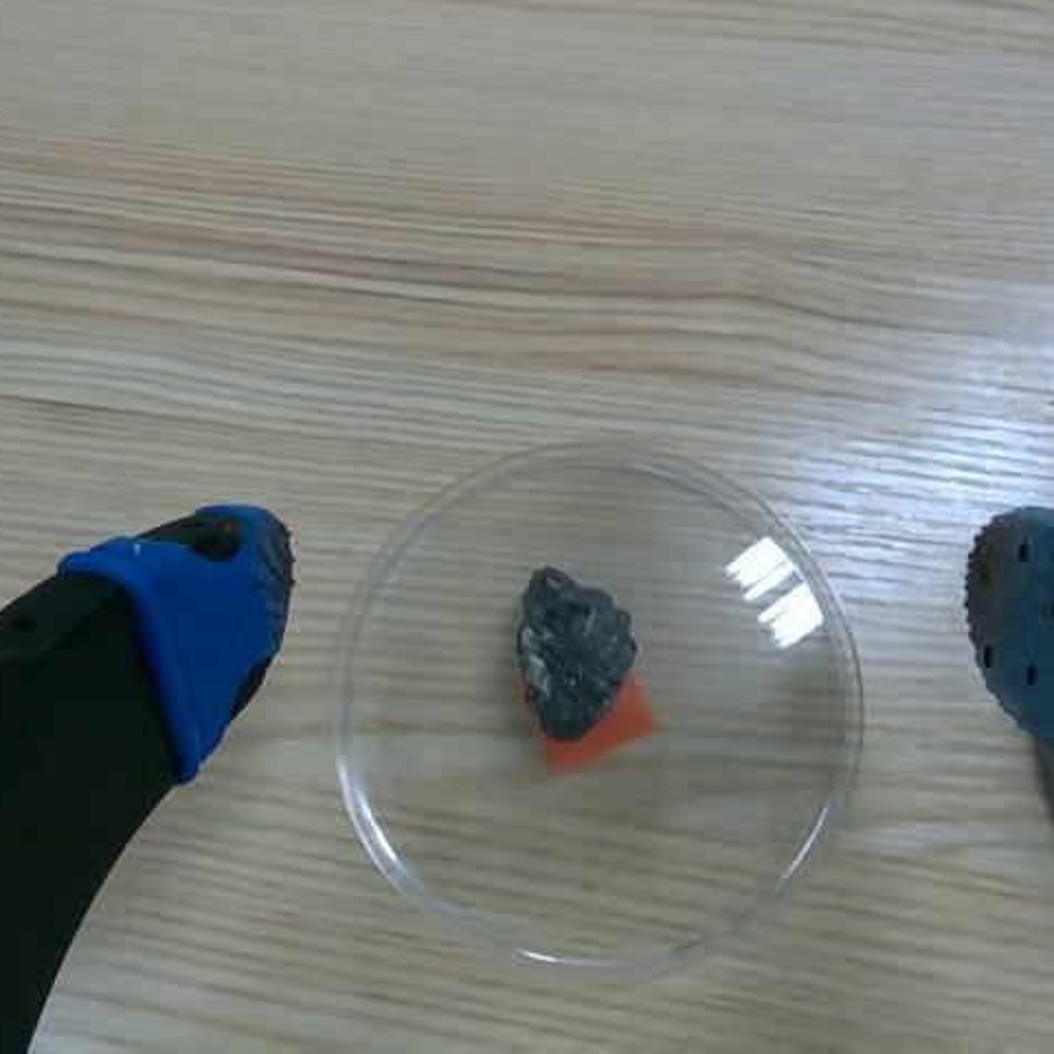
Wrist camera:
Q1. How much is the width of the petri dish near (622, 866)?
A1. Roughly 99 mm.

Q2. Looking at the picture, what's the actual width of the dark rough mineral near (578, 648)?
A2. Just about 20 mm.

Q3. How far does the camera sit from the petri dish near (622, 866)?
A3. Estimated at 156 mm.

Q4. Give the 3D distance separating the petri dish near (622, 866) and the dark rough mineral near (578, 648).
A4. About 41 mm.

